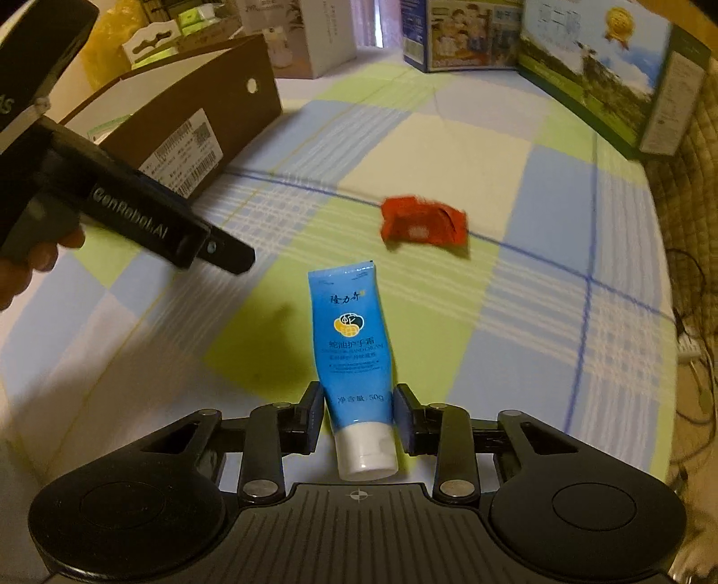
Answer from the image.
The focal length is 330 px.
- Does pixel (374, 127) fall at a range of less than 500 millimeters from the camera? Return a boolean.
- true
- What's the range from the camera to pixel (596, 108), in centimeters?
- Looks like 28.7 centimeters.
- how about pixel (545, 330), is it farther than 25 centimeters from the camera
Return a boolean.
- false
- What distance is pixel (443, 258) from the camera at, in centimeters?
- Depth: 22.3 centimeters.
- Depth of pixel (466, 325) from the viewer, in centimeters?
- Around 19.4 centimeters.
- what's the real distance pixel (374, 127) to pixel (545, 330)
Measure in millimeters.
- Roughly 269 millimeters.
